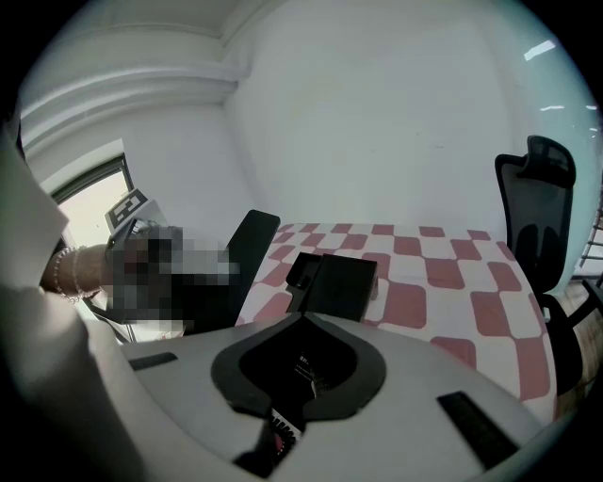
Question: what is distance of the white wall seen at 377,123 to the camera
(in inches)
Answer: About 25 in.

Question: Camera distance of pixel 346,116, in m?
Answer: About 0.70 m.

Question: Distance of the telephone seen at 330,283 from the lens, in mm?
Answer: About 160 mm.

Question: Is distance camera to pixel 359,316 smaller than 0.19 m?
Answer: Yes.

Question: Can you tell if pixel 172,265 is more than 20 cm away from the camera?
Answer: No.

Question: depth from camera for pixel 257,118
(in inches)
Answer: About 39 in.

